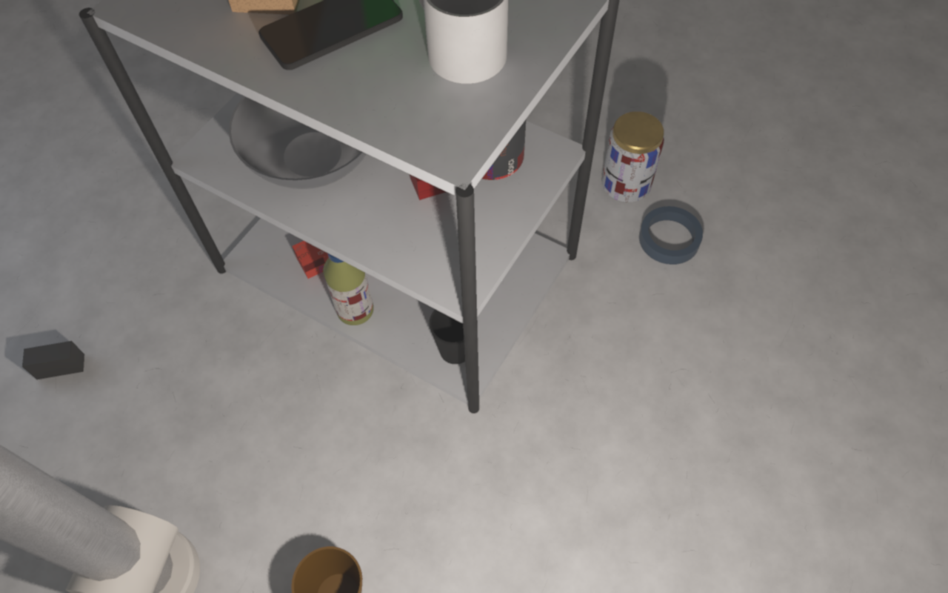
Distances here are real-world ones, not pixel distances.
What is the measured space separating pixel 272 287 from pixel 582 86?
0.69 m

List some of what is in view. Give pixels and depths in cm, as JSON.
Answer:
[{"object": "jar", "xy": [632, 156], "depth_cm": 127.7}, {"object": "bottle", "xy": [348, 291], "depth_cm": 116.5}]

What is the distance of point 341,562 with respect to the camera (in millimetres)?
1043

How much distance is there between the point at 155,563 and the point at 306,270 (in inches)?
19.06

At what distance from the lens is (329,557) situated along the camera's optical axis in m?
1.03

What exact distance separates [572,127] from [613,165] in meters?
0.18

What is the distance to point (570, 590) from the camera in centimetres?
106.4

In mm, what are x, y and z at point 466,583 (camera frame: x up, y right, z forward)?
(-378, -10, 1070)

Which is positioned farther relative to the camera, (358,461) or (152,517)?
(358,461)

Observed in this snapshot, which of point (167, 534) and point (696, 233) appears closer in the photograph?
point (167, 534)

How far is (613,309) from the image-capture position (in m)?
1.28

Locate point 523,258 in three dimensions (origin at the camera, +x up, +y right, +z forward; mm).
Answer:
(61, 80, 1309)

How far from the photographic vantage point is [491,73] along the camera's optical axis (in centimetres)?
81.7

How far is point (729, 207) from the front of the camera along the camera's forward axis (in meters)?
1.37

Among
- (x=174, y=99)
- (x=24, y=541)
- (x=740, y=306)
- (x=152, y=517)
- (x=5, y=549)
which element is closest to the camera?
(x=24, y=541)

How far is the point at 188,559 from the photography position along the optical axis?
105.8cm

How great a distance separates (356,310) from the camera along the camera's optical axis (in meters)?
1.22

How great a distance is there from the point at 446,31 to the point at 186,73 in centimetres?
96.2
